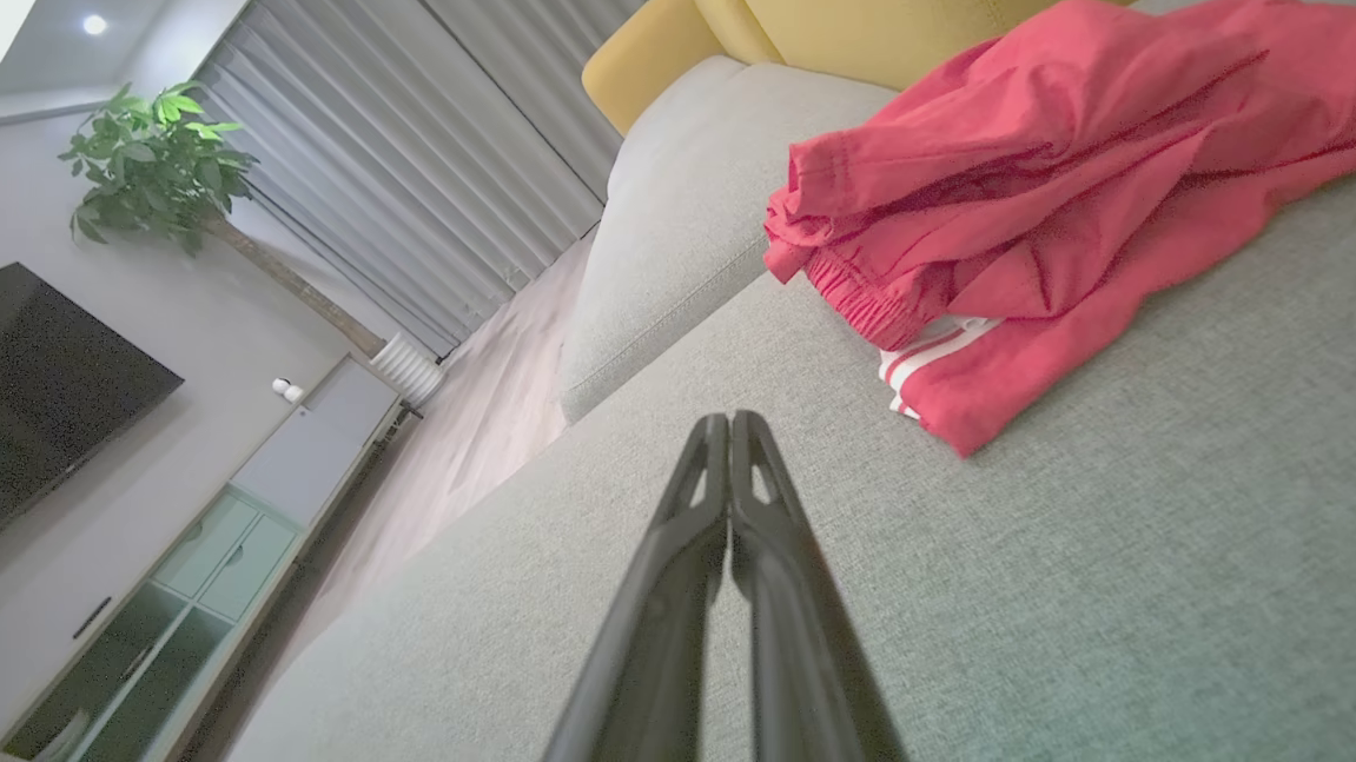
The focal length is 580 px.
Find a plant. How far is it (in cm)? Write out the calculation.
Position in the image: (152, 161)
Opposite edges: (89, 240), (209, 116)
Size in pixels = √((209 − 89)² + (240 − 116)²) = 173 px
Physical size ≈ 83.0 cm
Depth = focal length × physical size / size in pixels = 580 × 83.0 / 173 = 278.3 cm
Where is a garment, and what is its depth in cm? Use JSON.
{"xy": [1090, 196], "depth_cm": 18.6}
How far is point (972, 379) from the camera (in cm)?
19.7
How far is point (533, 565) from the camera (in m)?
0.34
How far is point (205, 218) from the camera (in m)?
2.88
